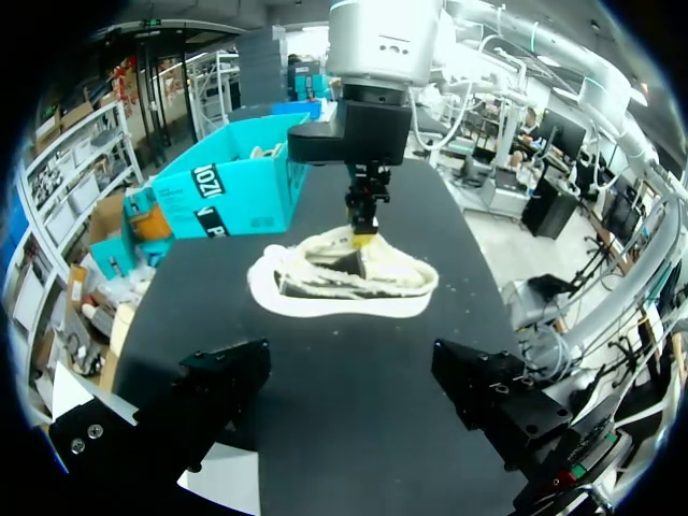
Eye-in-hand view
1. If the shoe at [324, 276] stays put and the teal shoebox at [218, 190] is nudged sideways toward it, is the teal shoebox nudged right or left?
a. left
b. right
b.
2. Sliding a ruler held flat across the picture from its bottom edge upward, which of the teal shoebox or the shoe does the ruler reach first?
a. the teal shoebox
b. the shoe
b.
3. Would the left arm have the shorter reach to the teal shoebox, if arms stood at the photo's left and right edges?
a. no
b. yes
b.
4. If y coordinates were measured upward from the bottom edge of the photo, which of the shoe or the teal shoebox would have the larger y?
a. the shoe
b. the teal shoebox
b.
